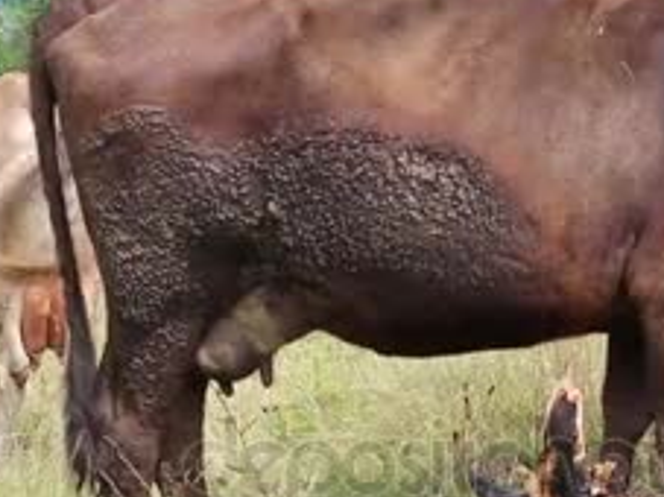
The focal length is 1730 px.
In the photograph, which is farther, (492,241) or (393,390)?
(393,390)

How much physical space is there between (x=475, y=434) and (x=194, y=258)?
2.14m

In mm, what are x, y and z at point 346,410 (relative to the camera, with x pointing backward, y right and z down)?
(-8031, 69, 753)

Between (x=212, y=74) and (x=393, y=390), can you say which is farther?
(x=393, y=390)

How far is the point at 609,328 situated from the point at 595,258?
35cm

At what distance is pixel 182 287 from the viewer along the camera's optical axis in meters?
5.42

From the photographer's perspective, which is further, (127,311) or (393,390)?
(393,390)

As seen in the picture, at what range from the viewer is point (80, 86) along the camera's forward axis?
545cm

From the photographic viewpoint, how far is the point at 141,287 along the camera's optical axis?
544cm

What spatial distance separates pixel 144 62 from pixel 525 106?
118cm

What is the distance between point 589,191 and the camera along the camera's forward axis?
519 cm

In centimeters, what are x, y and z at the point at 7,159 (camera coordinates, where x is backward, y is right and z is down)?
(-854, -156, -43)

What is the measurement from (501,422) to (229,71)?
8.36 ft

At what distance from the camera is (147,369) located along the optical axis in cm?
549

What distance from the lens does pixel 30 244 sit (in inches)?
340

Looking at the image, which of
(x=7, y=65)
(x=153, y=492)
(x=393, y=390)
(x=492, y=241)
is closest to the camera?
(x=492, y=241)

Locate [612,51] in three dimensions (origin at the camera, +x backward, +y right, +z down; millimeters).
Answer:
(-5377, 878, -618)

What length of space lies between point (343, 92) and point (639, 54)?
0.93 meters

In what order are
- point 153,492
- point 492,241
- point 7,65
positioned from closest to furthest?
point 492,241
point 153,492
point 7,65

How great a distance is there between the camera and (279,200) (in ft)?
17.4

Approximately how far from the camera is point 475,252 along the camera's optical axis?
5.23 meters

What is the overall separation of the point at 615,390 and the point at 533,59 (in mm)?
1187

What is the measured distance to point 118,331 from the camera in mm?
5552
